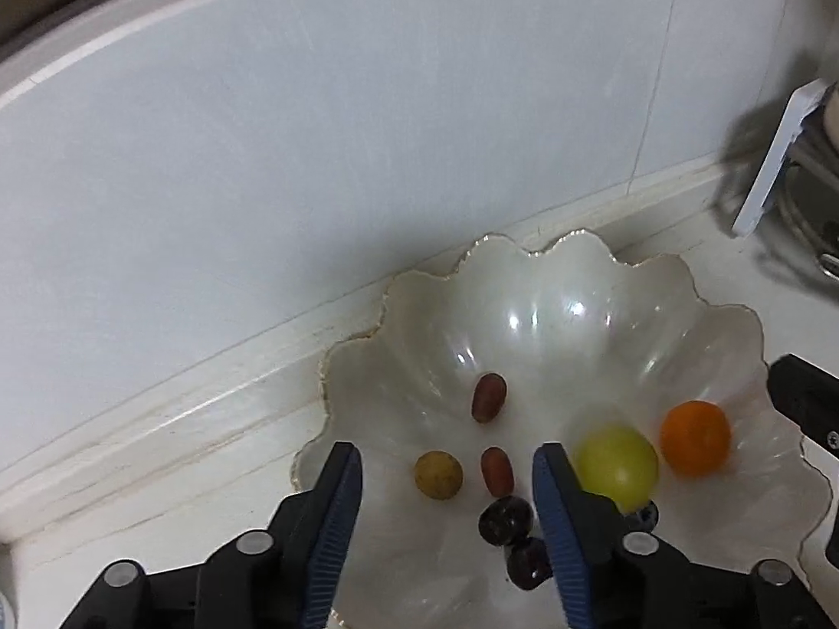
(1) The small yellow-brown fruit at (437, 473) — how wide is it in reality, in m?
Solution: 0.026 m.
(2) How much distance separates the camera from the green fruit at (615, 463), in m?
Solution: 0.217 m.
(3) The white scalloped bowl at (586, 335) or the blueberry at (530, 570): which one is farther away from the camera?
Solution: The white scalloped bowl.
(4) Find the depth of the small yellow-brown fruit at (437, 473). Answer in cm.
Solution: 24.2 cm.
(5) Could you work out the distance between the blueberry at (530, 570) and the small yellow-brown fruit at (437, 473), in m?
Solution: 0.071 m.
